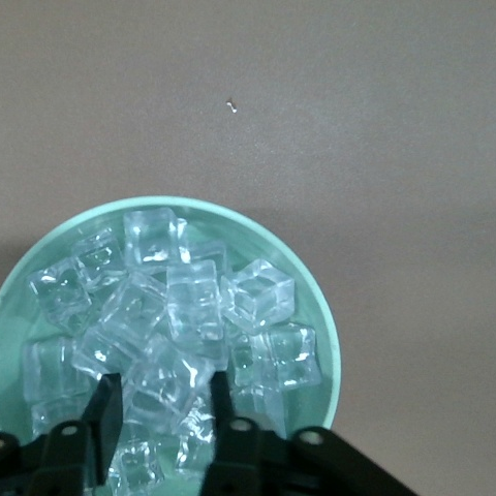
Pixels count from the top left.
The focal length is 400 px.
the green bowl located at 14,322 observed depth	6.1 in
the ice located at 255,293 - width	1.2 in
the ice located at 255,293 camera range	6.3 in
